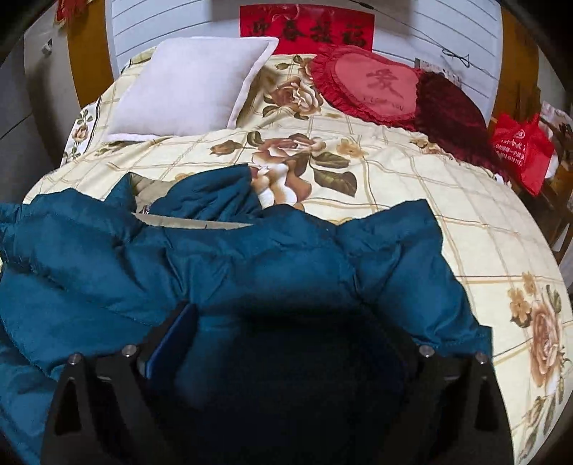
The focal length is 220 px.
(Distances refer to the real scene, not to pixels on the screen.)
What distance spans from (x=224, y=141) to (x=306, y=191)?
195mm

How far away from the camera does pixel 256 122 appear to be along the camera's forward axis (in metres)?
0.511

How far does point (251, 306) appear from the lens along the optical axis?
120mm

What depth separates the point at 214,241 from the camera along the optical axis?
14.0 cm

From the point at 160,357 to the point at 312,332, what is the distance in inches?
3.18

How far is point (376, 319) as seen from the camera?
0.307ft

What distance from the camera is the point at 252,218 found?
0.576 ft

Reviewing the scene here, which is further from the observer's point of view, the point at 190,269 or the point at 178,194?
the point at 178,194

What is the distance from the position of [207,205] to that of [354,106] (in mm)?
657

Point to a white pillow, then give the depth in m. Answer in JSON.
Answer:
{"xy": [189, 89], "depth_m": 0.393}

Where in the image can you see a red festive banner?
[307,30]

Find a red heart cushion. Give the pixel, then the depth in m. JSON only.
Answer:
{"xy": [372, 89], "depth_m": 0.523}

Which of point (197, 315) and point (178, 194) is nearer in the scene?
point (197, 315)

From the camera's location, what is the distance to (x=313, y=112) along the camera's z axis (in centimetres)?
57.5

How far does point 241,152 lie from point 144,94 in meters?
0.375

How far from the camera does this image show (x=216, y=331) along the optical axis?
0.116 m

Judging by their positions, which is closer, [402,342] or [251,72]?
[402,342]

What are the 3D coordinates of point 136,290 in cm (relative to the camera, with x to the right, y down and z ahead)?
(-8.3, 2.7, 10.9)

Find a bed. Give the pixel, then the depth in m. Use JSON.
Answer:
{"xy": [411, 186], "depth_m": 0.271}

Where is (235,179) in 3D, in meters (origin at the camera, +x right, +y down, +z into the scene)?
(-0.035, -0.055, 0.180)

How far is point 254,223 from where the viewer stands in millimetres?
171
